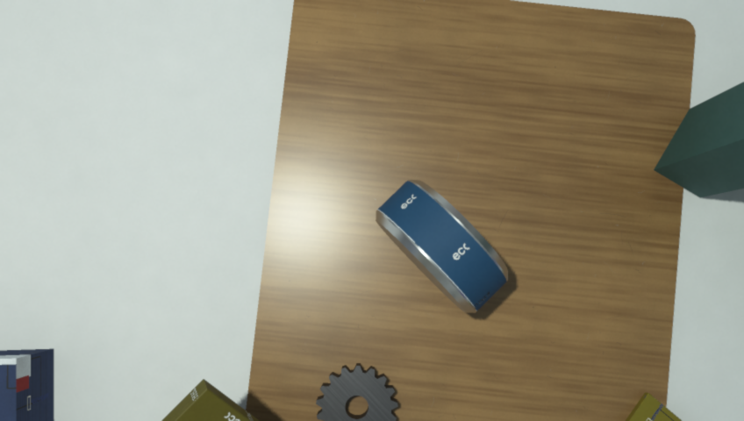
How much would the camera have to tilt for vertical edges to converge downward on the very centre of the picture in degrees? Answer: 4
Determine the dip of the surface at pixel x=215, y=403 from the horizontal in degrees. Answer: 32
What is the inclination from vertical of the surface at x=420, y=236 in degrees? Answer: 71
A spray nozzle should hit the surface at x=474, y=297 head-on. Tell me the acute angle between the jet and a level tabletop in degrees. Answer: 38
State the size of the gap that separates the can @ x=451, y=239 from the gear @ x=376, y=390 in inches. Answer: 2.5
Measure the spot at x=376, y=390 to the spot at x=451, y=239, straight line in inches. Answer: 4.9
